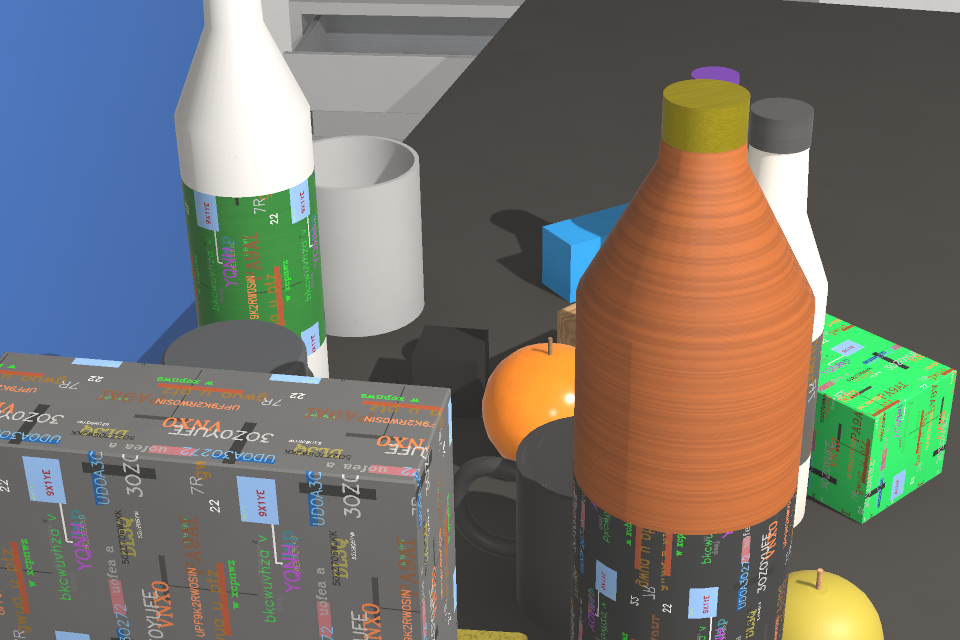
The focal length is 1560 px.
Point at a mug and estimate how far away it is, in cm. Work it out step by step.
Position in the image: (369, 234)
Edge pixels: (364, 136), (378, 334)
Size in pixels = sqrt((378 - 364)**2 + (334 - 136)**2) = 198 px
True size ~ 13.6 cm
Distance from the camera = focal length * true size / size in pixels = 1560 * 13.6 / 198 = 107.2 cm
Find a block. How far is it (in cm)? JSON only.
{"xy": [454, 365], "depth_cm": 92.2}
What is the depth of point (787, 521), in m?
0.599
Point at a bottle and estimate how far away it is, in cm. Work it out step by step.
Position in the image: (689, 394)
Edge pixels: (575, 358), (809, 362)
Size in pixels = sqrt((809 - 575)**2 + (362 - 358)**2) = 234 px
True size ~ 8.5 cm
Distance from the camera = focal length * true size / size in pixels = 1560 * 8.5 / 234 = 56.7 cm
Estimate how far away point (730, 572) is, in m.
0.587
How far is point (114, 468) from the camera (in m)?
0.527
